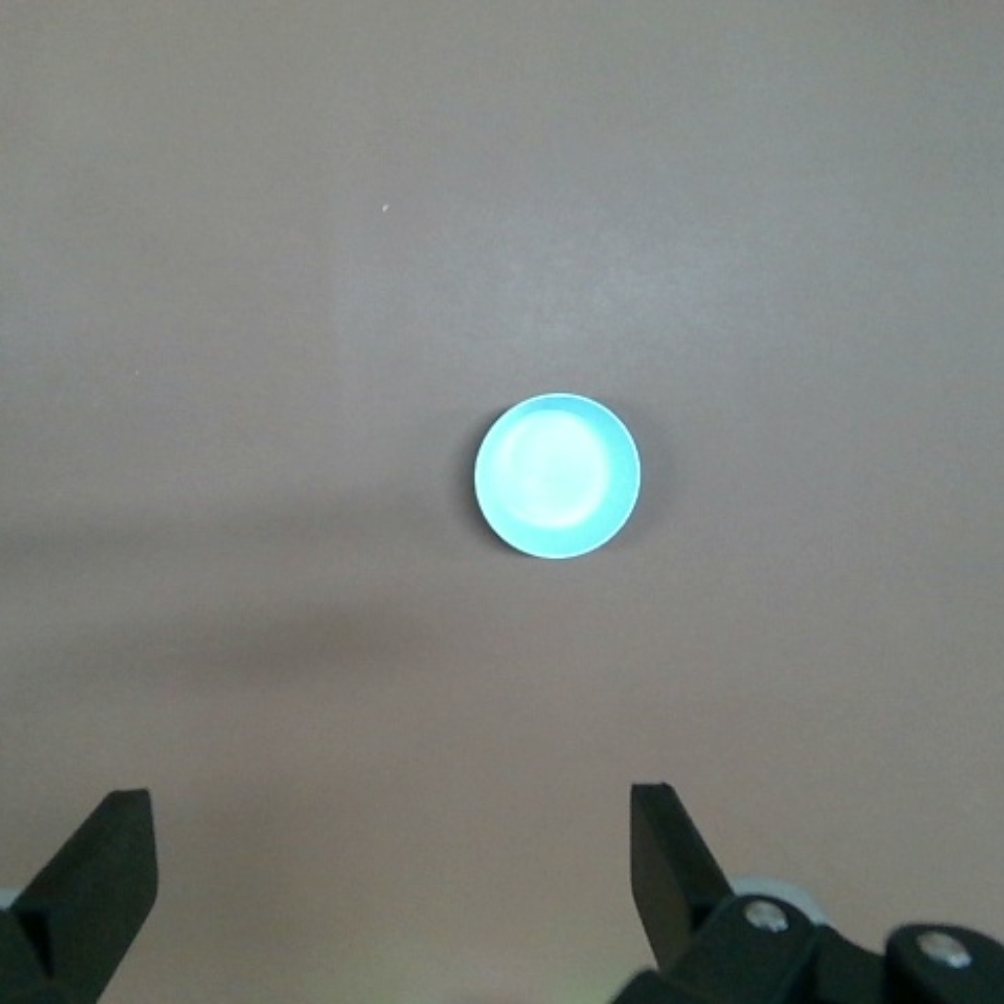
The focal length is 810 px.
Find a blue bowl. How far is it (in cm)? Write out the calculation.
Position in the image: (557, 477)
Opposite edges: (473, 476), (641, 476)
Size in the image = 641 - 473 = 168 px
True size ≈ 12.6 cm
Distance from the camera = focal length * true size / size in the image = 810 * 12.6 / 168 = 60.8 cm
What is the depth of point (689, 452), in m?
0.632
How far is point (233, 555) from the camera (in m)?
0.644
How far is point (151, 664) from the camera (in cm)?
65.4
